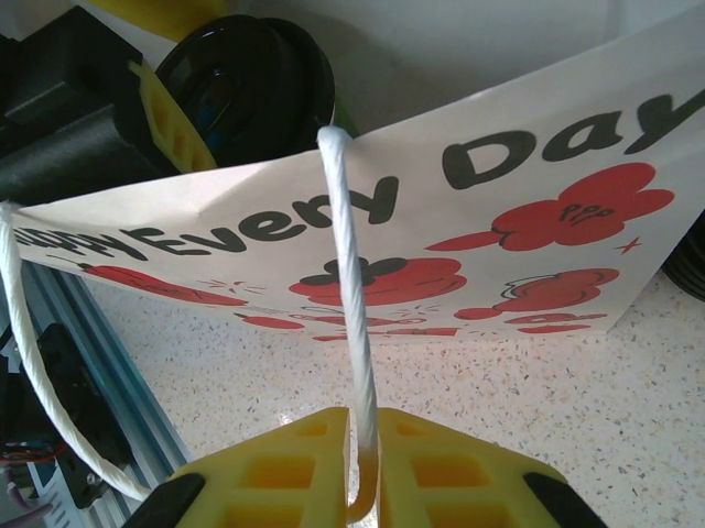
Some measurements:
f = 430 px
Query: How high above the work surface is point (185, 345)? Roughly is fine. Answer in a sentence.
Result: It's 0 mm up.
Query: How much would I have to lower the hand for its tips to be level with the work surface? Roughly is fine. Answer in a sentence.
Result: The tips are 222 mm up.
